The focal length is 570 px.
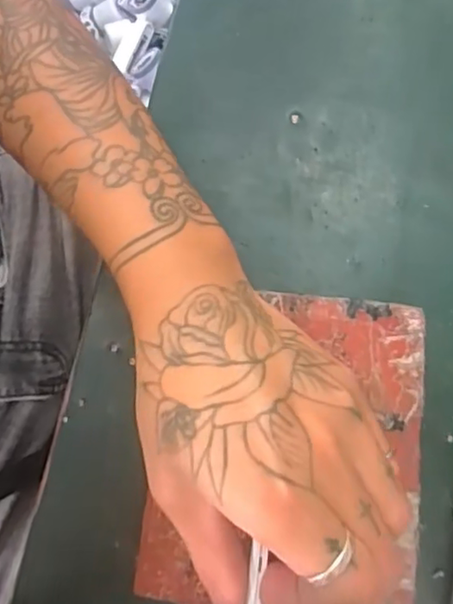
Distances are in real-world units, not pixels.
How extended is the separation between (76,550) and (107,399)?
0.253 feet

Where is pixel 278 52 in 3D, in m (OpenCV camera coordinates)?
(0.033, -0.160, 0.337)

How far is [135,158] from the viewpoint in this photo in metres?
0.270

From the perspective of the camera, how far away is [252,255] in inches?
13.46

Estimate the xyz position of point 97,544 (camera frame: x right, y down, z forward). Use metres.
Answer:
(-0.066, 0.122, 0.351)

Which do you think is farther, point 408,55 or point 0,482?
point 0,482

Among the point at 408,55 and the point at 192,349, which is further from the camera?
the point at 408,55

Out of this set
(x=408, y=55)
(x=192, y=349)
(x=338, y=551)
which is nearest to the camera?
(x=338, y=551)

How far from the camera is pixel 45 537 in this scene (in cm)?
35.4

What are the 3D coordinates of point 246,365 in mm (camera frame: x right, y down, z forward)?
(9, 23, 241)

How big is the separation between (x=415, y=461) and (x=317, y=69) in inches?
9.03

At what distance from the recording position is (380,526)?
23.7 cm

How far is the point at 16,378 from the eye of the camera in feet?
1.532

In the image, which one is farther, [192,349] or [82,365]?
[82,365]

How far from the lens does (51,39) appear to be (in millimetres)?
280

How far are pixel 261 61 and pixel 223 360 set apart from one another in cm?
20.0

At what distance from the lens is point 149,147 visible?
10.99 inches

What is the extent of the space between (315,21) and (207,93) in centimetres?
8.6

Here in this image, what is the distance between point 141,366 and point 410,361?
0.134m

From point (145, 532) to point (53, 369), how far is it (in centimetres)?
20.9

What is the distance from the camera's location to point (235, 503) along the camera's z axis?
0.746ft

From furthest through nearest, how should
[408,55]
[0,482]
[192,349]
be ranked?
[0,482] > [408,55] > [192,349]

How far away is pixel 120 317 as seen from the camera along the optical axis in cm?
35.0
